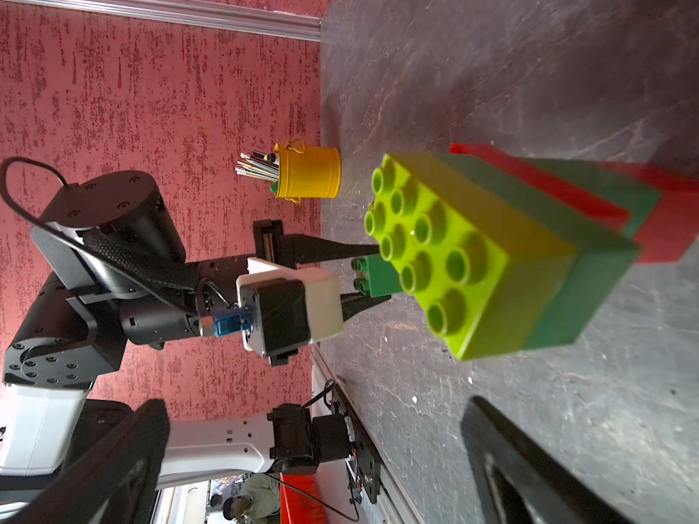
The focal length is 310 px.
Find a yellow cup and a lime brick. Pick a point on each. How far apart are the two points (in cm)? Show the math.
Yellow cup: at (307, 165), depth ≈ 55.4 cm
Lime brick: at (482, 265), depth ≈ 7.0 cm
Difference across the image ≈ 14.1 cm
Depth difference = 55.4 - 7.0 = 48.4 cm
Total distance = √(difference across the image² + depth difference²) = √(14.1² + 48.4²) = 50.4 cm
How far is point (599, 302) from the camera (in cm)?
7.8
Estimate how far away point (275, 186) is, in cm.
56.0
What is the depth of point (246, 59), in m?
0.732
